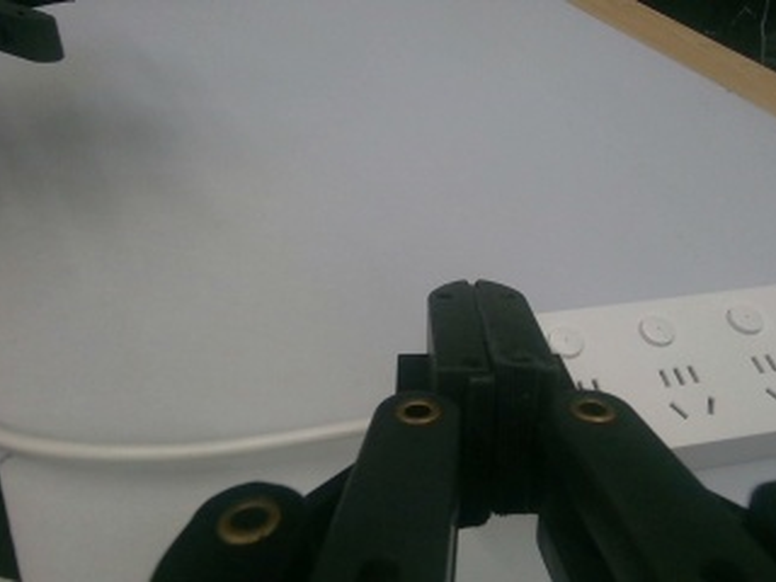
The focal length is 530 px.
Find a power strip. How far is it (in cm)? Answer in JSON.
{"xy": [769, 369], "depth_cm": 21.4}
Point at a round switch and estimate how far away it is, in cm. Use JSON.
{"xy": [745, 318], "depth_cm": 22.8}
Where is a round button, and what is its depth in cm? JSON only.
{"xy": [655, 328], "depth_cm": 22.4}
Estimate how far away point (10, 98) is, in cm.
37.1
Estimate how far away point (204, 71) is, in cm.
39.7
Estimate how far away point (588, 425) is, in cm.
6.7
